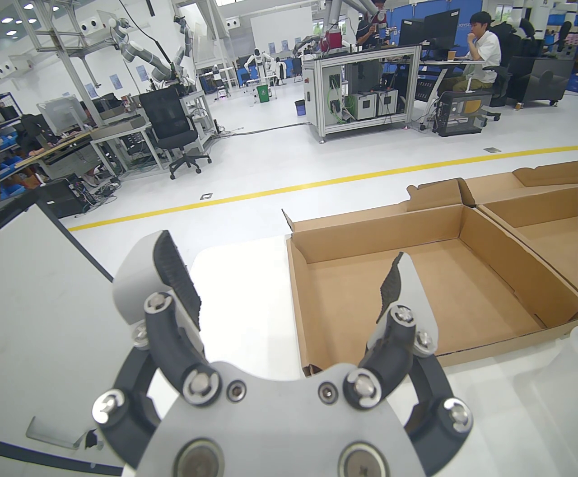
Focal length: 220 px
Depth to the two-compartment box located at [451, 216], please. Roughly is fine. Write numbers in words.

Thirty-seven centimetres

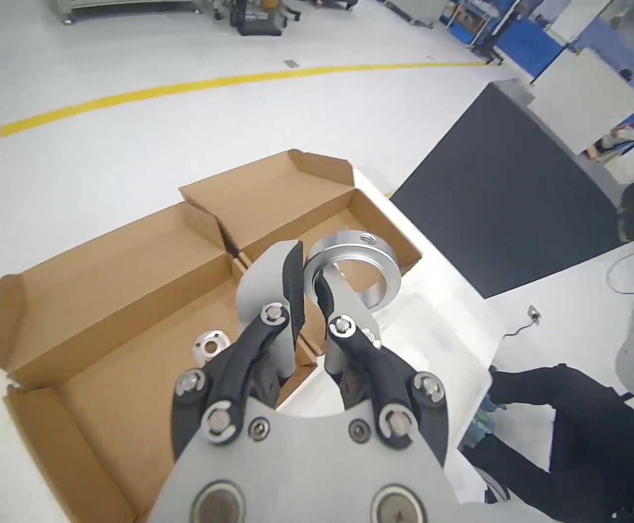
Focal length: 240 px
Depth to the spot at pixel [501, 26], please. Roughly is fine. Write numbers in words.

Four hundred thirty centimetres

